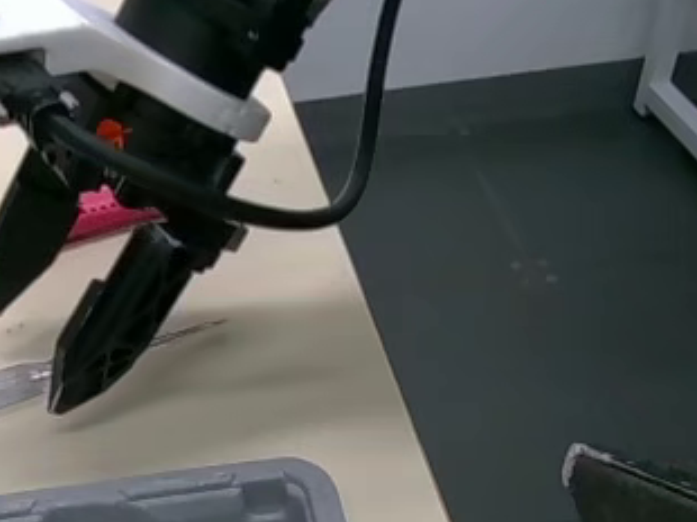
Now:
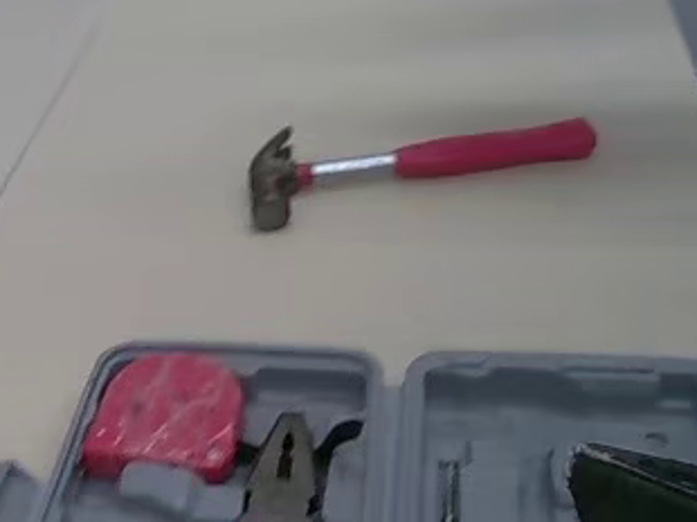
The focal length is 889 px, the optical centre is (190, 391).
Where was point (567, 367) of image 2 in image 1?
[135, 495]
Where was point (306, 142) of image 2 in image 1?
out of view
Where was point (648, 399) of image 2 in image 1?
[234, 516]
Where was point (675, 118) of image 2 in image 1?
[269, 156]
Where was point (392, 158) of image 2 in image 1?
out of view
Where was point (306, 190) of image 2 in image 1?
out of view
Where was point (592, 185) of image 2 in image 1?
hidden
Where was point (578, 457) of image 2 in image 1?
on the gripper
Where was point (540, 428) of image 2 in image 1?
out of view
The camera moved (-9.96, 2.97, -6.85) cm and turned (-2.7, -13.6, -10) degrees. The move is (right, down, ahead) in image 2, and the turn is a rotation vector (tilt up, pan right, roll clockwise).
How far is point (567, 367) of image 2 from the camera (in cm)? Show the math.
In image 1: (135, 495)
Lens distortion: small
Corrected for the turn = (135, 495) rotated by (2.7, 13.6, 10) degrees = (333, 461)
Disparity in x = 333 - 567 = -234 px
Pixels from centre = 333 - 190 = 143 px
Depth = (focal length · move right - pixels from centre · move ahead) / disparity = (889 · (-9.96) - 143 · (-6.85)) / (-234) = (-8854.44 - (-979.55)) / (-234) = -7874.89 / (-234) = 33.7 cm
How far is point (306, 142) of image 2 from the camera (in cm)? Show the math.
In image 1: out of view, so can't triangulate
Depth by eye ≈ 50.3 cm
